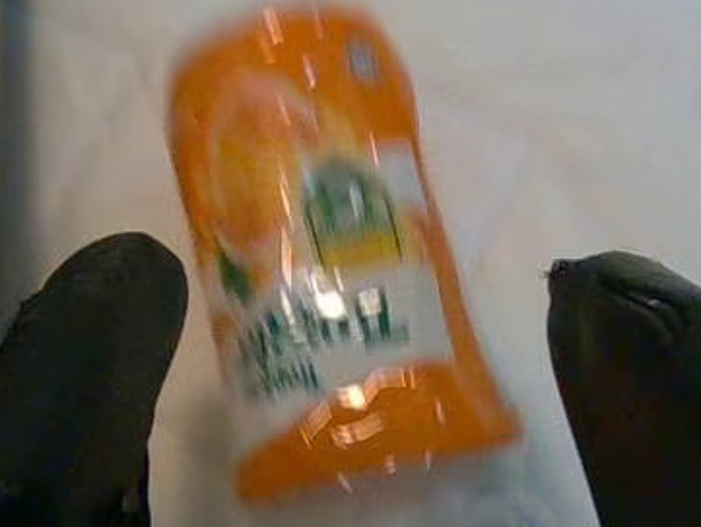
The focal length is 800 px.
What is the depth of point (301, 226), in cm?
15.1
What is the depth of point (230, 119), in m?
0.166
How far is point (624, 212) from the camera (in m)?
0.197
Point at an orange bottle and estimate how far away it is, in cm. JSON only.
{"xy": [354, 366], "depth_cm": 14.0}
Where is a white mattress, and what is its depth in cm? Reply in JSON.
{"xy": [618, 88], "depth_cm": 21.1}
